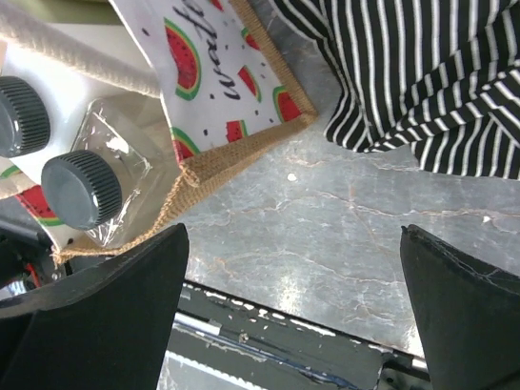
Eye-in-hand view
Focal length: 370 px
Input: From the wrist camera view, how far is the bag located at [192, 10] from the fingertips? No need to be exact.
Output: 16 cm
